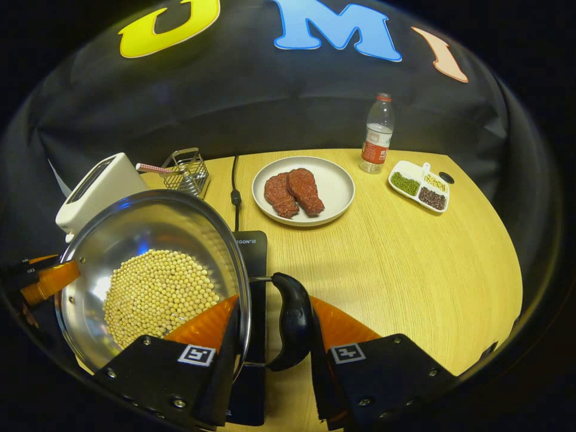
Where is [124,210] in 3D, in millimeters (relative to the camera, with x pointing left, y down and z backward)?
(203, -9, -176)

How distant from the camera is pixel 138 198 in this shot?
177 mm

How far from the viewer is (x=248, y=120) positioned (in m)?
0.437

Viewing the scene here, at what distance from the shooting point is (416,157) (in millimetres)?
489

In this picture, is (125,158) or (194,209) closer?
(194,209)

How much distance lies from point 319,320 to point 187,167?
37.2 centimetres

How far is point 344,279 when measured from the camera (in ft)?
0.905

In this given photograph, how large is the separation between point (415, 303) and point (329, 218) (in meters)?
0.226

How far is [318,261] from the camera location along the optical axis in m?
0.302

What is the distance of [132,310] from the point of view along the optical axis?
144 millimetres

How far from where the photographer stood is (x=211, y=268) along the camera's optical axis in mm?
185

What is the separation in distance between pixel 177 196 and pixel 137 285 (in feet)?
0.467

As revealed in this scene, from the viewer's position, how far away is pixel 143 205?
18.2 cm

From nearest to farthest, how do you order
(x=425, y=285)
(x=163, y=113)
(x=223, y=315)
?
(x=223, y=315), (x=425, y=285), (x=163, y=113)

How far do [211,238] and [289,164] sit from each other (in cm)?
32.5

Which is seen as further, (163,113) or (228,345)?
(163,113)

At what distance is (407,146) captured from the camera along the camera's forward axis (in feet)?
1.646

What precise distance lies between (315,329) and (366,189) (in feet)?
1.241

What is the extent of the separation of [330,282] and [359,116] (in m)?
0.476

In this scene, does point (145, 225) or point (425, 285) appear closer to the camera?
point (145, 225)

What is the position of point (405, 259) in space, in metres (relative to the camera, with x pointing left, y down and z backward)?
(-0.208, 0.083, -0.283)

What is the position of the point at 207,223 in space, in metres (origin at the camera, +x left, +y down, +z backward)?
(0.072, 0.007, -0.162)

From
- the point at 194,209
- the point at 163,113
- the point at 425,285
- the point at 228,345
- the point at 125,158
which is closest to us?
the point at 228,345
